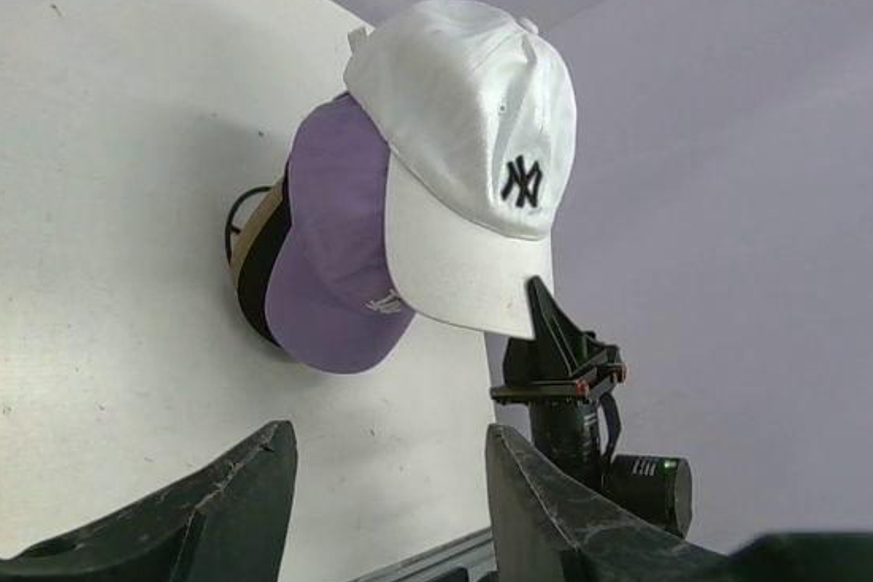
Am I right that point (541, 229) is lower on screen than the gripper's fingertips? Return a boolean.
false
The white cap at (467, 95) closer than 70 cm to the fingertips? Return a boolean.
true
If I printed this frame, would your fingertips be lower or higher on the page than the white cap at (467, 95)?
lower
